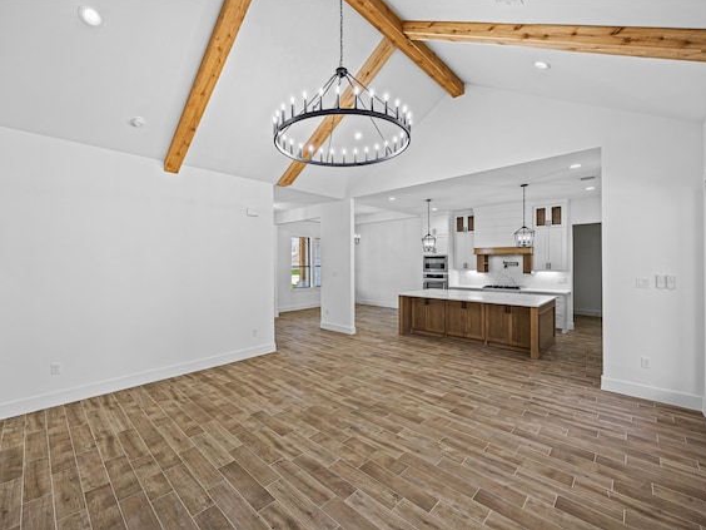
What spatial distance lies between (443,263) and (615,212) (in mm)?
5580

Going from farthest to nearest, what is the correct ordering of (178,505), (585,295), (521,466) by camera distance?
(585,295)
(521,466)
(178,505)

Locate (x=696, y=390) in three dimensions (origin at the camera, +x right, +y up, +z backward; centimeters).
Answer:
(345, -126, -352)

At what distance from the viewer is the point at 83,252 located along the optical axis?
146 inches

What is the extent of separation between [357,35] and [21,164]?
3.85m

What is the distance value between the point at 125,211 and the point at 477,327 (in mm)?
5635

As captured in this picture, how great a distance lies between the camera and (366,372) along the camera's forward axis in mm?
4555

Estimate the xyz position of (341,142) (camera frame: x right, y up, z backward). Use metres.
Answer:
(-0.20, 2.03, -5.54)

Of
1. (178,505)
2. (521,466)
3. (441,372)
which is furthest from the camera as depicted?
(441,372)

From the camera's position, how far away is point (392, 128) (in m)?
5.47

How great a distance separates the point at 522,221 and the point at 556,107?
3.94m

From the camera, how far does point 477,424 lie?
10.3ft

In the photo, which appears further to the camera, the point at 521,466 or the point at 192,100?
the point at 192,100

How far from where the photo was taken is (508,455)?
2658 millimetres

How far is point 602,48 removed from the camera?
8.34 feet

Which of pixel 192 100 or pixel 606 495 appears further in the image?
pixel 192 100

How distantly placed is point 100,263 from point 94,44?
7.43ft

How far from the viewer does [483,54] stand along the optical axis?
12.2ft

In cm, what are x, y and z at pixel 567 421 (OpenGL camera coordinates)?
(199, -146, -321)

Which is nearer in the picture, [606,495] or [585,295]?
[606,495]

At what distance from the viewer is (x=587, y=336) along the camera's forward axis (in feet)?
22.1

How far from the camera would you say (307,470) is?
8.01 feet

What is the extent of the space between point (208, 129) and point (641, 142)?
4980 millimetres
